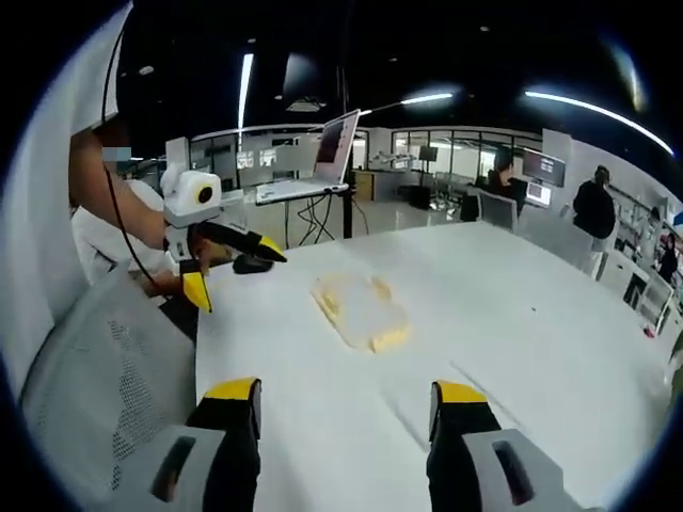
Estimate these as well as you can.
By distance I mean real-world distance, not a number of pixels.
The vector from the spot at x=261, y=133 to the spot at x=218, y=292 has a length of 5.63 metres.
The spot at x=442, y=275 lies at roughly 0.47 metres from the camera.
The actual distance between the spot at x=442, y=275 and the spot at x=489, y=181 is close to 1.65 metres.
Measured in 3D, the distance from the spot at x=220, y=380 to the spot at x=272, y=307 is 0.16 metres.
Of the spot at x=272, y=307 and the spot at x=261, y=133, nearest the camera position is the spot at x=272, y=307.
